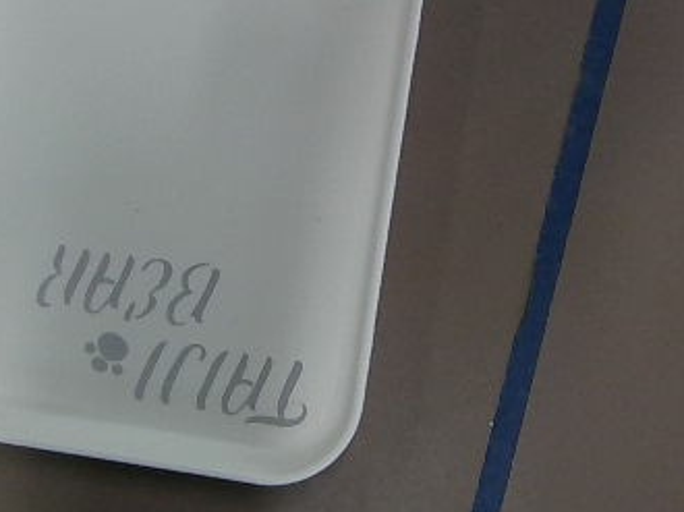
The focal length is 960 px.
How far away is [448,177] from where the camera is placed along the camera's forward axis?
350mm

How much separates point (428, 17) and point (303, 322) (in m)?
0.121

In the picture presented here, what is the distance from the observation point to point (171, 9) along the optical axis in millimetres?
344

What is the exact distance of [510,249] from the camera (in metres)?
0.353

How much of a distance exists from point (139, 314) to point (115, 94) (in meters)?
0.082

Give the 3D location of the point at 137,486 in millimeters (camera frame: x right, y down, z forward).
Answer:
(-76, 85, 366)

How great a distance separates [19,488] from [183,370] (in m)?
0.077

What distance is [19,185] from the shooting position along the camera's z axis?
13.91 inches

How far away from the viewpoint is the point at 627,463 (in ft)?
1.186

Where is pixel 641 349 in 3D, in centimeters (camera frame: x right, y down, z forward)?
(10.9, 3.4, 35.7)

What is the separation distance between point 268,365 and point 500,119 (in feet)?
0.408

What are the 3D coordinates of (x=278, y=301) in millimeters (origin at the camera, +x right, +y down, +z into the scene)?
(-23, 17, 356)

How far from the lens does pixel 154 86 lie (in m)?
0.348

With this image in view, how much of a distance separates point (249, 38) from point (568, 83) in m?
0.118

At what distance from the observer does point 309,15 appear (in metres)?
0.343

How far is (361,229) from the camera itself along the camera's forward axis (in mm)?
352

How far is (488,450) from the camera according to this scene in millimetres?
362

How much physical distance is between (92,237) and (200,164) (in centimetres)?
4.8
